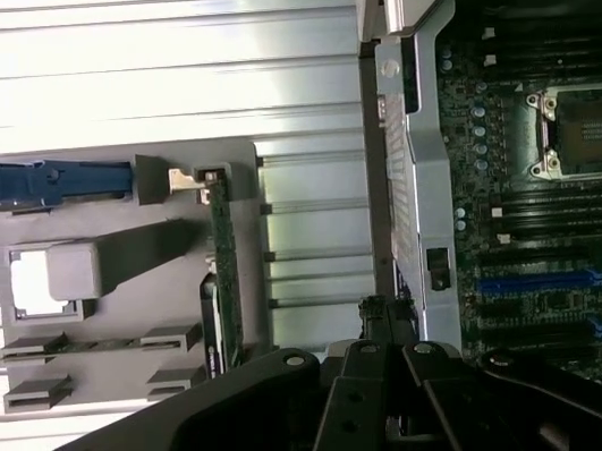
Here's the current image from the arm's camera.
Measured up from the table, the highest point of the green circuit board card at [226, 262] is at 7 centimeters.
